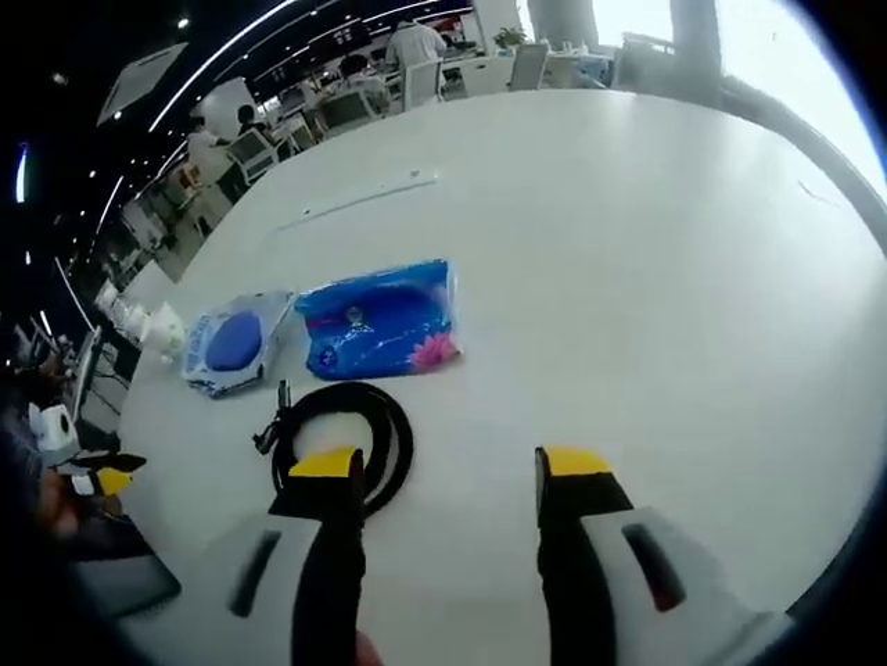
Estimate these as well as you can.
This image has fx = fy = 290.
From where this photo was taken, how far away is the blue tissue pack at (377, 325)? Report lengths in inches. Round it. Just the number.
9
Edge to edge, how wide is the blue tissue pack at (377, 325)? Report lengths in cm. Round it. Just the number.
8
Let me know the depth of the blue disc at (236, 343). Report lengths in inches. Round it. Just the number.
10
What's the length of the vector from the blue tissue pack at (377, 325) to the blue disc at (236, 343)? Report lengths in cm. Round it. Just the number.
19
